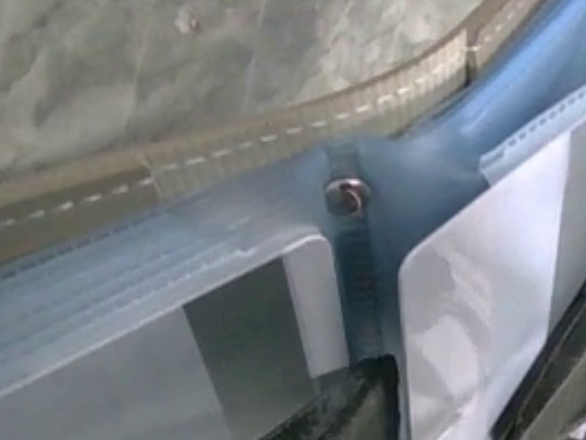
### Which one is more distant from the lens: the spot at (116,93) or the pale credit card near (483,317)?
the spot at (116,93)

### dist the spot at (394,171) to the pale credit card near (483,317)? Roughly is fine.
approx 30 mm

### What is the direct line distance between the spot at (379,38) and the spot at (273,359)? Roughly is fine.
Looks like 195 mm.

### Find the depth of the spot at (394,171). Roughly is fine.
Estimated at 124 mm.

